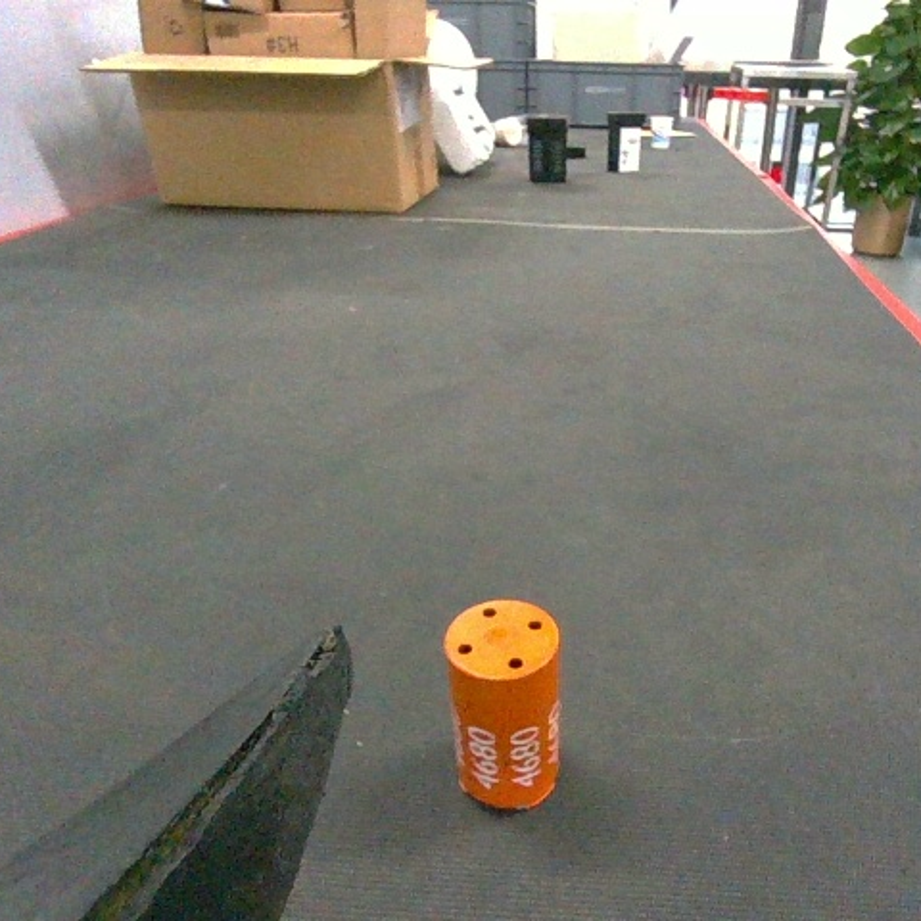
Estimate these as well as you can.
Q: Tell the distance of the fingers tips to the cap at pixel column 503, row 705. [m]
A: 0.202
